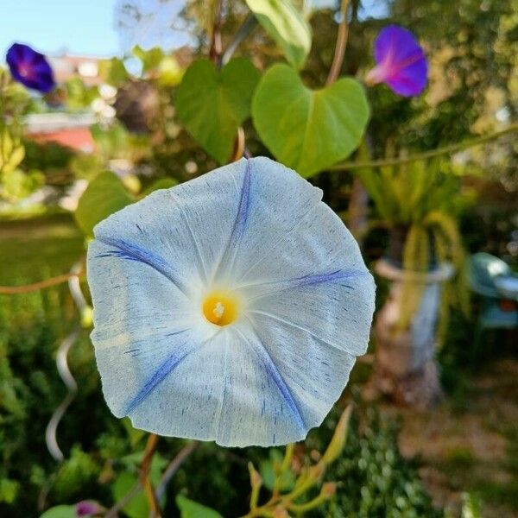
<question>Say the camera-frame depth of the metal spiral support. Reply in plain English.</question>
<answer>About 75.5 centimetres from the camera.</answer>
